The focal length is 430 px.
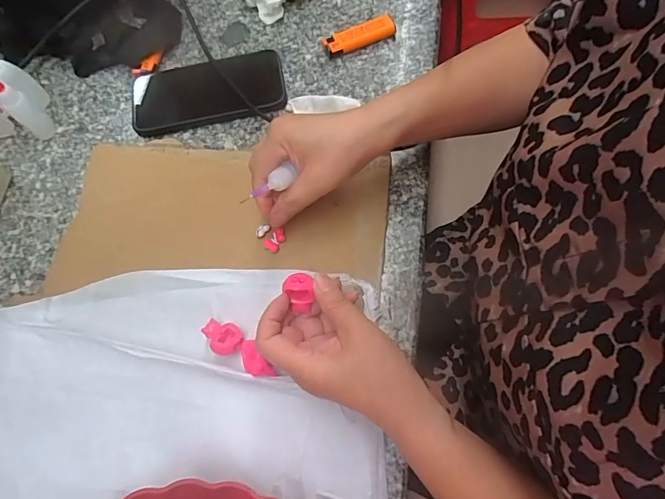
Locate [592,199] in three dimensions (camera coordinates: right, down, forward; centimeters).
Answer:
(13.1, -2.5, 21.4)

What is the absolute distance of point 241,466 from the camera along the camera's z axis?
1.040ft

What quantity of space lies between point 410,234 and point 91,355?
28.5cm

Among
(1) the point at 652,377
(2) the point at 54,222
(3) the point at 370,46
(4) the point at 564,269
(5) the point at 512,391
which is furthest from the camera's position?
(3) the point at 370,46

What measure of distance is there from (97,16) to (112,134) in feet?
0.57

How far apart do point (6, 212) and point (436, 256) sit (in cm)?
45.7

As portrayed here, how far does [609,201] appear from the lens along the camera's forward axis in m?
0.20

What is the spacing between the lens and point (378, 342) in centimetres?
28.9

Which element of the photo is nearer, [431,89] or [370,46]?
[431,89]

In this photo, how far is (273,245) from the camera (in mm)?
380

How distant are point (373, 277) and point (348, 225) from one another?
2.19 inches

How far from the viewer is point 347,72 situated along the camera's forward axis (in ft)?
1.52

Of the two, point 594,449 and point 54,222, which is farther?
point 54,222

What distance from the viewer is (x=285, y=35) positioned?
495mm

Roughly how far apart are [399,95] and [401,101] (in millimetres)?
10

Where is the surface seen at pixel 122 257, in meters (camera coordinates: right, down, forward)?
(-0.193, 0.008, 0.395)

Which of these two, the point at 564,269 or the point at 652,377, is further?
the point at 564,269

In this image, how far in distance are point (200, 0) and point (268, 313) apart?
1.442 ft

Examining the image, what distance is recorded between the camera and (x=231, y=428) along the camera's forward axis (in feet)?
1.06

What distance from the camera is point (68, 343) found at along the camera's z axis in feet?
1.15

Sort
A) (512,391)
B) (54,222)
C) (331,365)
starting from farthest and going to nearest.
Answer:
(54,222)
(331,365)
(512,391)

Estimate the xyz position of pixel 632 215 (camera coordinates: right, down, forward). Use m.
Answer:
(0.135, -0.016, 0.190)

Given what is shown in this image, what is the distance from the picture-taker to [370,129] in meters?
0.32
